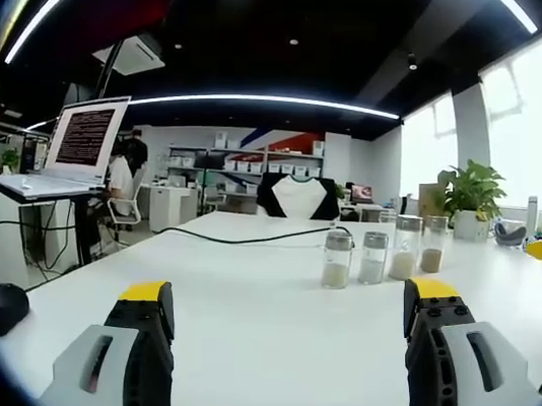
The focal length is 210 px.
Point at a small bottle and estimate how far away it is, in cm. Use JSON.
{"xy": [337, 260], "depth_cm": 31.6}
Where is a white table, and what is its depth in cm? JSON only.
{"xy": [263, 314], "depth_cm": 23.4}
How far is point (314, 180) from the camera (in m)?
1.289
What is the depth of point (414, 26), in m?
1.510
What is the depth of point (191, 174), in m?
4.833
